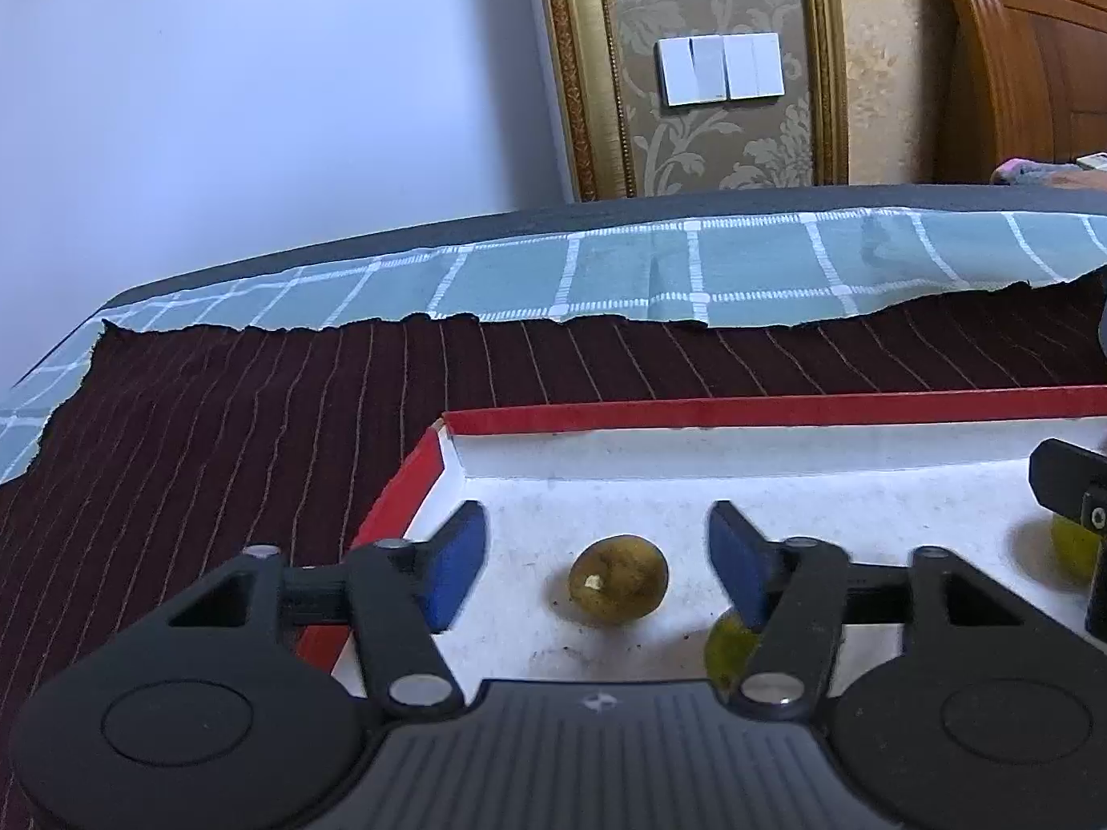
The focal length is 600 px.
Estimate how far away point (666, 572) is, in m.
0.179
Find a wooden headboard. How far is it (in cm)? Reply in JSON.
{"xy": [1055, 48], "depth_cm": 72.1}
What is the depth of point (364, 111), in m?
0.722
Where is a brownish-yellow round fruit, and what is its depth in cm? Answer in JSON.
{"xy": [619, 579], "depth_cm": 17.4}
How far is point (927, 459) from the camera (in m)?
0.213
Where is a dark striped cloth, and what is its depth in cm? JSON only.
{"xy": [192, 445], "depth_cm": 29.8}
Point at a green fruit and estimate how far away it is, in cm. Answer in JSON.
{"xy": [730, 644], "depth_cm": 14.0}
